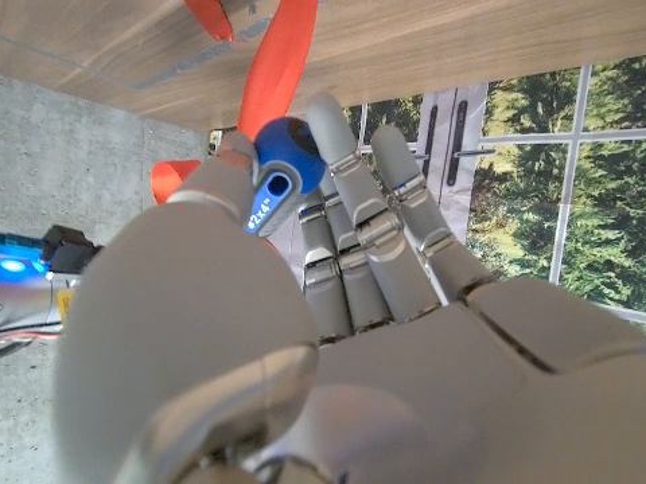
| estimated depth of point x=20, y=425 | 70.6 cm |
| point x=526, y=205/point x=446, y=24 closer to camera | point x=446, y=24 |
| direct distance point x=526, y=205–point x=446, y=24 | 24.2 cm |
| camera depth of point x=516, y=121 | 42.5 cm |
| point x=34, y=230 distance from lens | 69.3 cm |
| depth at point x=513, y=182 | 42.3 cm |
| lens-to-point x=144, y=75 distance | 56.0 cm |
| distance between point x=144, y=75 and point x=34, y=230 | 43.2 cm |
